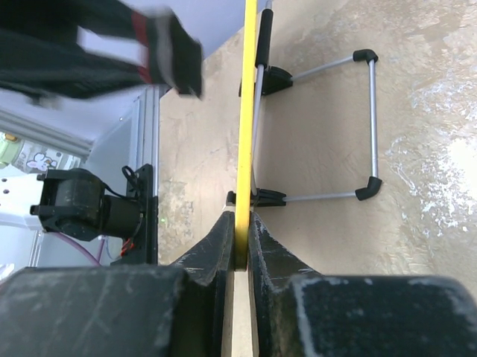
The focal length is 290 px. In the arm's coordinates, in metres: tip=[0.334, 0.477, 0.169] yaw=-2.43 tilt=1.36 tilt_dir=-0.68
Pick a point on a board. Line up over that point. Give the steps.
Board: pixel (248, 111)
Spot straight below the gripper: (351, 257)
Offset right in the picture ~ 0.025 m (as if seen from straight overhead; perspective puts the point's pixel left of the landing spot)
Offset up in the picture ~ 0.039 m
Picture right, in the arm's axes = (cos(yaw), sin(yaw)) = (cos(-2.43), sin(-2.43)) = (-0.757, -0.653)
Picture up, in the arm's axes = (-sin(yaw), cos(yaw)) = (0.653, -0.757)
Move = offset right * picture right + offset up * picture up = 0.025 * (-0.757, -0.653) + 0.039 * (0.653, -0.757) = (0.007, -0.046) m
Goal = tip + move = (0.334, 0.477) + (0.007, -0.046) = (0.341, 0.431) m
Length of the move = sqrt(0.007**2 + (-0.046)**2) = 0.047 m
Lined up before the move (within 0.02 m)? 0.047 >= 0.02, so no
